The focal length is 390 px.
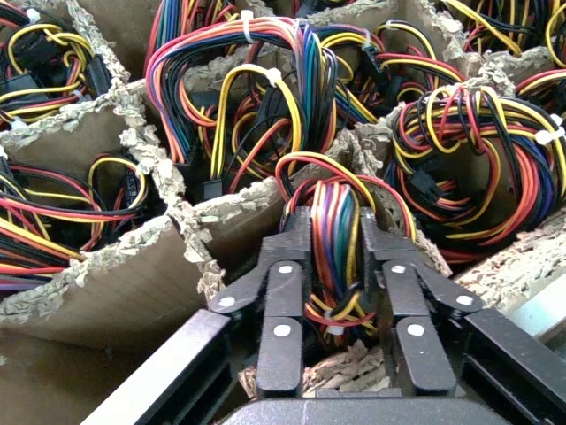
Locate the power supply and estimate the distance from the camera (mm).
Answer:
[333, 235], 139 mm

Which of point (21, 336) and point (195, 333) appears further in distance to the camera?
point (21, 336)

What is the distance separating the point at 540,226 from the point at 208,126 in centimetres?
16.8

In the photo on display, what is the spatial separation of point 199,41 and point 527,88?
0.172m

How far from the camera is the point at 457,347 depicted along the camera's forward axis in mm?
90

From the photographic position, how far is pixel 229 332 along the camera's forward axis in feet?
0.298

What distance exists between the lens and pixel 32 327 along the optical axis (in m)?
0.180

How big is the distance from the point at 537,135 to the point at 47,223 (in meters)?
0.217

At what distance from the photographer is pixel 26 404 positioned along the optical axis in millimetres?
163

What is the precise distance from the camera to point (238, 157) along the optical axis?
211mm

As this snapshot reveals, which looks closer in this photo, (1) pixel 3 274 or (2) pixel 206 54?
(1) pixel 3 274

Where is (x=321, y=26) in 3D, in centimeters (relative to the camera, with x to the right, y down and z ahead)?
(2.2, -10.7, 22.0)

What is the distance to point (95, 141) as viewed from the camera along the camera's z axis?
0.704ft

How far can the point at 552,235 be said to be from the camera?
153 millimetres

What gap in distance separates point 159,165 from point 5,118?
8.0 centimetres

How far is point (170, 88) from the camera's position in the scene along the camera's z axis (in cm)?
20.0

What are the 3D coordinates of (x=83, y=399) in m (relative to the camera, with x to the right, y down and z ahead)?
(-0.101, 0.095, 0.201)

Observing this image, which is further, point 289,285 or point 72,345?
point 72,345
